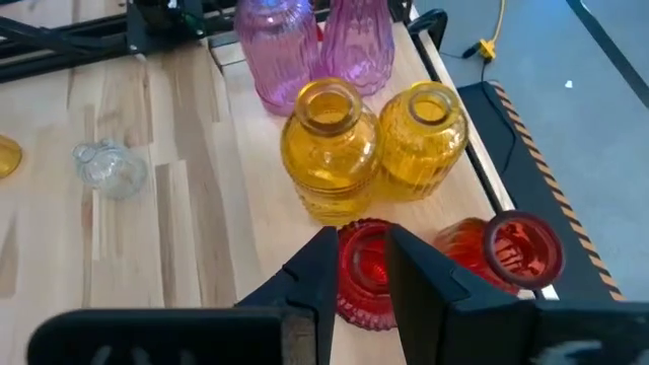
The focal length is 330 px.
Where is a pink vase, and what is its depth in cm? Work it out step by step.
Location: (357, 54)
Edge pixels: (322, 47), (393, 47)
Size in pixels = 393 - 322 = 71 px
Real size ~ 6.1 cm
Distance = focal length * real size / size in pixels = 330 * 6.1 / 71 = 28.4 cm
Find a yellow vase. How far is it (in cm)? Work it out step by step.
Location: (10, 148)
Edge pixels: (11, 140), (11, 173)
Size in pixels = 173 - 140 = 33 px
Real size ~ 4.7 cm
Distance = focal length * real size / size in pixels = 330 * 4.7 / 33 = 47.0 cm
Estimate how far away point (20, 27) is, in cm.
46.8
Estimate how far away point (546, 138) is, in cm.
136.4
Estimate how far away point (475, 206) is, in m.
0.27
